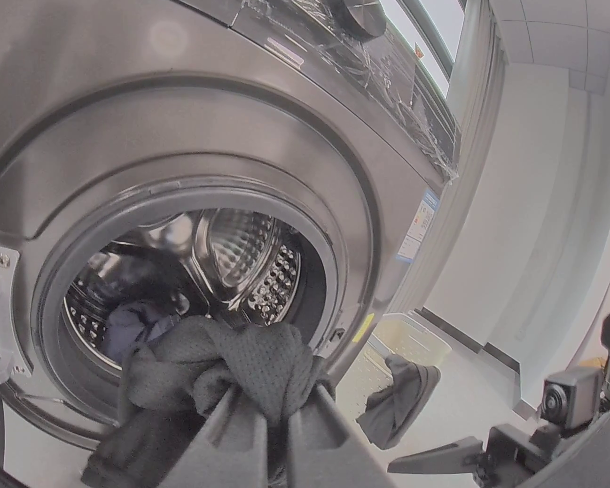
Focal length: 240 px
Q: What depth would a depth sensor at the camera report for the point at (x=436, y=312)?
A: 2250 millimetres.
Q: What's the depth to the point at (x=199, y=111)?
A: 135 millimetres.
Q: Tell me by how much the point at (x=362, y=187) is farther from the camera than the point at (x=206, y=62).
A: 131 millimetres.
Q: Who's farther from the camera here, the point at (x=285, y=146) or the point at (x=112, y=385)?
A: The point at (x=112, y=385).
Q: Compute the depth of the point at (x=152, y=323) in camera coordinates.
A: 337 millimetres.
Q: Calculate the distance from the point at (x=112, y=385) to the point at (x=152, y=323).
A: 129 millimetres.
